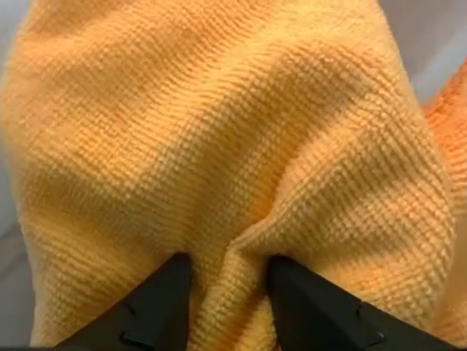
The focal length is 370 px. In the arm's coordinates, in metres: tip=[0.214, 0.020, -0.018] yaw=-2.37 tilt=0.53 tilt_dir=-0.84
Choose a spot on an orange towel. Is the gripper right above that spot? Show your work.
Orange towel: at (226, 257)
Where the gripper would land: (235, 273)
Gap right in the picture ~ -0.003 m
Gap up in the picture ~ 0.004 m
Picture right, in the arm's axes = (cos(yaw), sin(yaw)) = (cos(-2.37), sin(-2.37)) = (-0.717, -0.697)
Picture up, in the arm's axes = (-sin(yaw), cos(yaw)) = (0.697, -0.717)
Move = gap right * picture right + gap up * picture up = -0.003 * (-0.717, -0.697) + 0.004 * (0.697, -0.717) = (0.005, -0.001) m
Goal = tip + move = (0.214, 0.020) + (0.005, -0.001) = (0.219, 0.019) m
Distance to move = sqrt(0.005**2 + (-0.001)**2) = 0.005 m
Lined up (within 0.02 m)? 0.005 < 0.02, so yes
